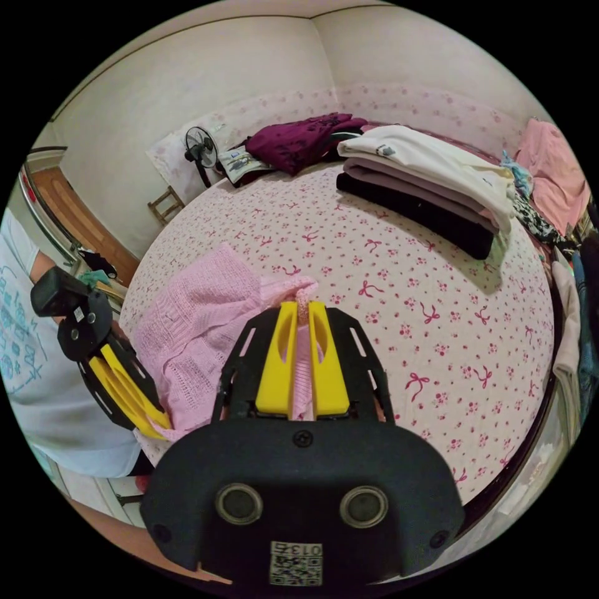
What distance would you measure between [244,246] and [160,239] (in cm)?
58.1

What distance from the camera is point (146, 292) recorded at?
429 mm

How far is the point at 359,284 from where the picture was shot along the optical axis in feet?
0.859

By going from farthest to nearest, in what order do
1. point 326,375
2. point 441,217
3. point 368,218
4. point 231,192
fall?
point 231,192
point 368,218
point 441,217
point 326,375

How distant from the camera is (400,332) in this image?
0.211 m

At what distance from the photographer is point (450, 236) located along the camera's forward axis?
246 millimetres

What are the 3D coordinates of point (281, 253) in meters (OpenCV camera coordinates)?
(-0.040, -0.103, 0.340)

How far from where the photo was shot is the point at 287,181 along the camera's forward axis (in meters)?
0.522

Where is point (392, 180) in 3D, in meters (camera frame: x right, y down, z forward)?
(0.188, -0.255, 0.275)

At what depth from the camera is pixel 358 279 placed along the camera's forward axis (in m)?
0.266

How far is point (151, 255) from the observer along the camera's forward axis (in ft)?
1.839

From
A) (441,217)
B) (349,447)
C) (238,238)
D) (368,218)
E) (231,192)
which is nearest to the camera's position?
(349,447)

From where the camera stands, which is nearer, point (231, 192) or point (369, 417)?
point (369, 417)

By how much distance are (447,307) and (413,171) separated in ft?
0.798

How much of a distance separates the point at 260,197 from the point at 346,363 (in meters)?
0.591

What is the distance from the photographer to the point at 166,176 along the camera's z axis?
127.1cm

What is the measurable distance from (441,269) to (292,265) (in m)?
0.266

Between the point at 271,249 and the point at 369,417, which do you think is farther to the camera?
the point at 271,249

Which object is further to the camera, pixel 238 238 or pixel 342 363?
pixel 238 238

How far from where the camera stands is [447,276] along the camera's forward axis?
0.226m

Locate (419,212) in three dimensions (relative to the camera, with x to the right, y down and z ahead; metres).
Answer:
(0.237, -0.184, 0.273)

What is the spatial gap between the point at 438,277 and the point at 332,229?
0.221 m

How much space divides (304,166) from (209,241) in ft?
1.402
